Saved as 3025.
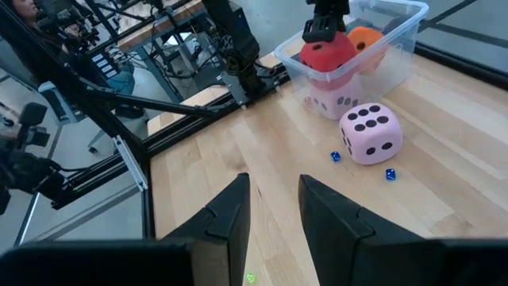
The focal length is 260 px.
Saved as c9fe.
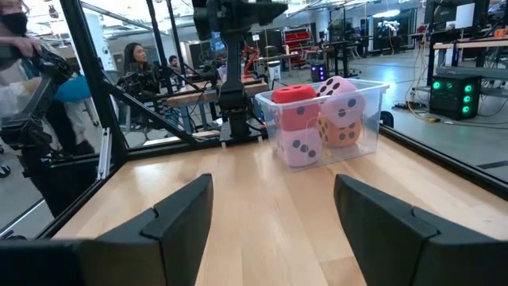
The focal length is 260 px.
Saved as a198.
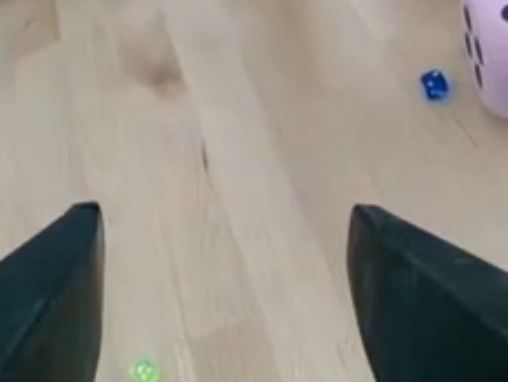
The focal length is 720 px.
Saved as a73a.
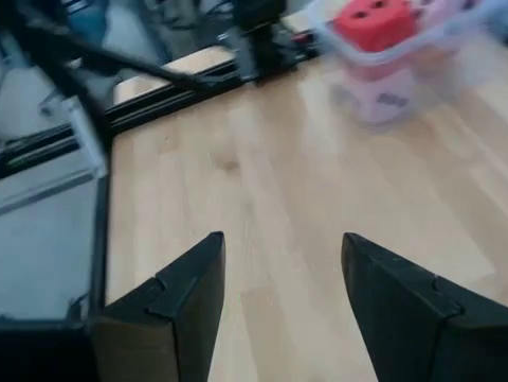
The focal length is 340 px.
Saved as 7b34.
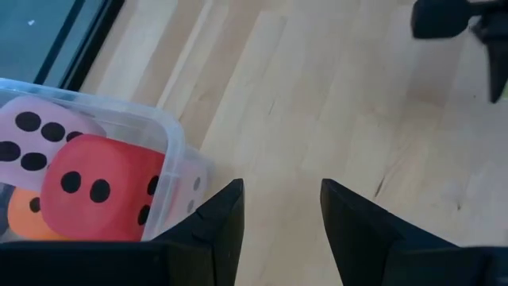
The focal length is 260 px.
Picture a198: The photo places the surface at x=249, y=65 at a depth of 545 millimeters.
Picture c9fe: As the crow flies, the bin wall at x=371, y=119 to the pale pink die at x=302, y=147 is 157 millimeters.
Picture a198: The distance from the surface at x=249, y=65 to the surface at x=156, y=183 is 117 millimeters.
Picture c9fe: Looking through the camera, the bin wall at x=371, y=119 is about 534 millimeters away.
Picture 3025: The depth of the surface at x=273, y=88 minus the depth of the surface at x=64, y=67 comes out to 182 millimeters.
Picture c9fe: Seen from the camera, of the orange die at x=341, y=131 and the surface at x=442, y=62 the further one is the surface at x=442, y=62.
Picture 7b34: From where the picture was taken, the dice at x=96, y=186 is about 194 millimeters away.
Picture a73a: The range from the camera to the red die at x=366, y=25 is 412 millimeters.
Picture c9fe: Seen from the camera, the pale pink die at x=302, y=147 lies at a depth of 534 millimeters.
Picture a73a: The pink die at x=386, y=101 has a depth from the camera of 488 millimeters.
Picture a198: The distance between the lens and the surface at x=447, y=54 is 506 millimeters.
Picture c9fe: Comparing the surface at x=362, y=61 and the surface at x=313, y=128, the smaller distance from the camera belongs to the surface at x=313, y=128.
